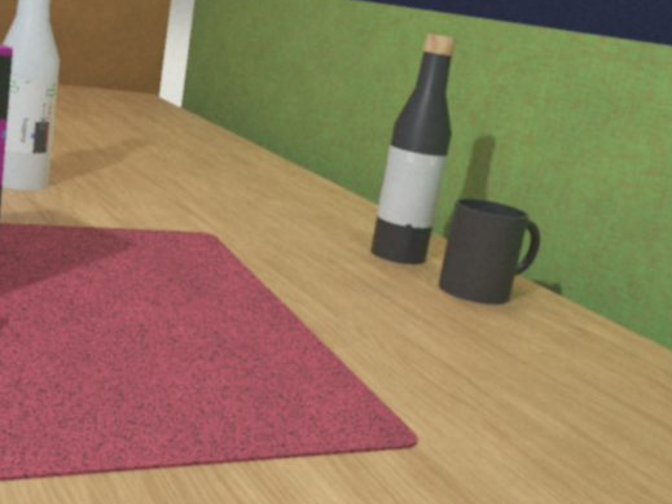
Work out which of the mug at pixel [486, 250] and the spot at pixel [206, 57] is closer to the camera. mug at pixel [486, 250]
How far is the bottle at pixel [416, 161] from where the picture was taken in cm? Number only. 86.0
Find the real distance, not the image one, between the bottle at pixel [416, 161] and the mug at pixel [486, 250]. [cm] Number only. 12.8
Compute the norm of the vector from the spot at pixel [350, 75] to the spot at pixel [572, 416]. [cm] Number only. 85.2
